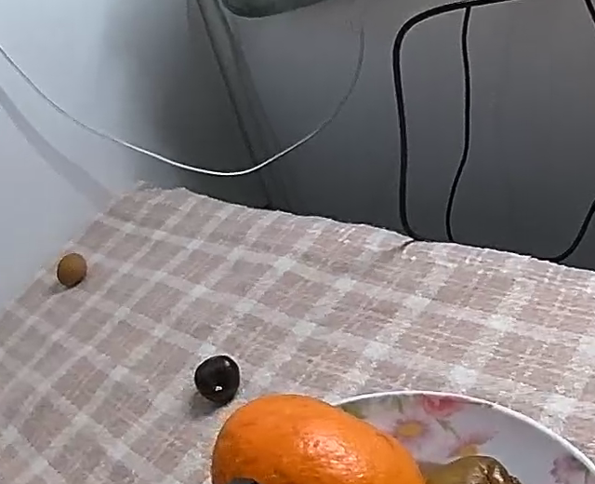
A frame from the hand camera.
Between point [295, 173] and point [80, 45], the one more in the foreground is point [80, 45].
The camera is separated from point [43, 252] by 51 cm.
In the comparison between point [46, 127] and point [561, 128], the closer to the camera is point [561, 128].
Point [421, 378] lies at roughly 26 cm from the camera.
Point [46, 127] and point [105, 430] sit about 30 cm from each other.
